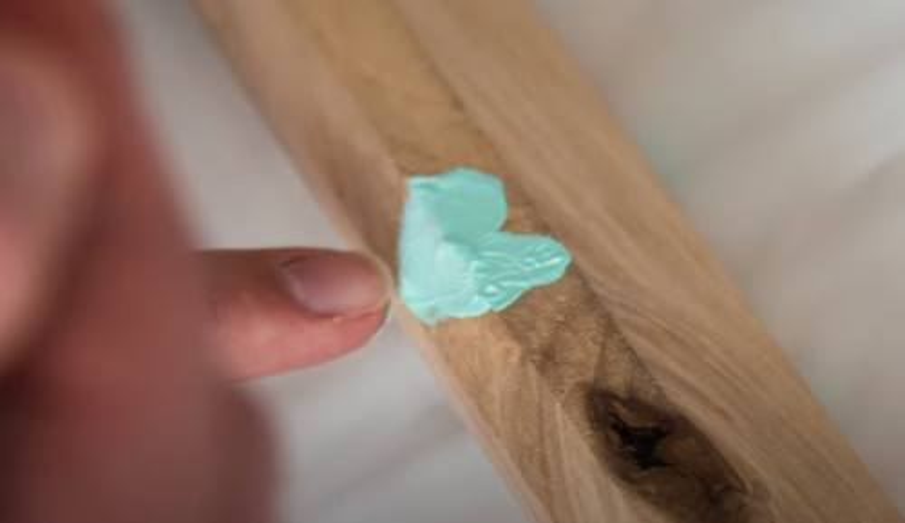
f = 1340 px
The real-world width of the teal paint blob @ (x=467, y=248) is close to 0.018 meters.
